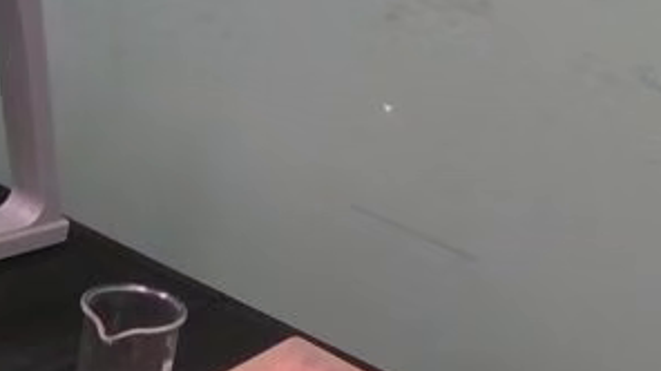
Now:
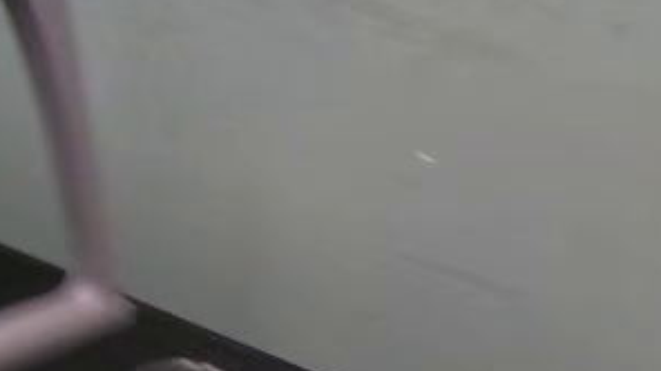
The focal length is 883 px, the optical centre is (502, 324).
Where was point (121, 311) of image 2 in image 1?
[64, 231]
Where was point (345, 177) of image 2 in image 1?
[305, 118]
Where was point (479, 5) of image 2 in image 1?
out of view
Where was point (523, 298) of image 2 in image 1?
[480, 258]
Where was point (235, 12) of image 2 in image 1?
out of view
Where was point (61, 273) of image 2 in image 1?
out of view
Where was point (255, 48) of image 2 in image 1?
out of view
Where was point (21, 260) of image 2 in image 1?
out of view
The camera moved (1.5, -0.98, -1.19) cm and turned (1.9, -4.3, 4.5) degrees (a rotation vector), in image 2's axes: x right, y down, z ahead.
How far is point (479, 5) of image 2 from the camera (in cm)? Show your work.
Same point in image 1: out of view, so can't triangulate
Depth ≈ 66.1 cm
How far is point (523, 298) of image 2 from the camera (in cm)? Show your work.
Same point in image 1: (480, 258)
Lens distortion: small
Corrected for the turn = (480, 258) rotated by (-1.9, 4.3, -4.5) degrees = (542, 287)
Shift in x = 542 - 523 = 19 px
Pixels from centre = 542 - 502 = 40 px
Depth = (focal length * move right - pixels from centre * move ahead) / shift = (883 * 1.5 - 40 * (-1.19)) / 19 = (1324.5 - (-47.6)) / 19 = 1372.1 / 19 = 72.2 cm
